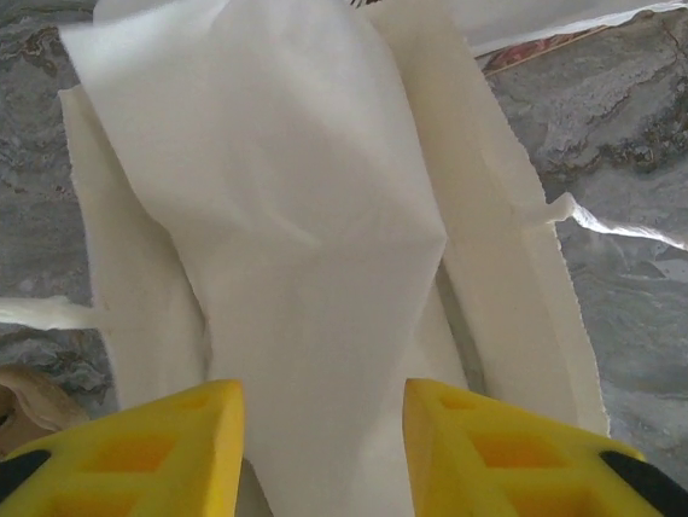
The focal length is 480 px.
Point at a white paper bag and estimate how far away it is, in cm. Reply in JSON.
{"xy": [250, 100], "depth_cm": 13.4}
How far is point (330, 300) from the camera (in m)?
0.135
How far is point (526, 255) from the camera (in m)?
0.131
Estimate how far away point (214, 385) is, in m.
0.085
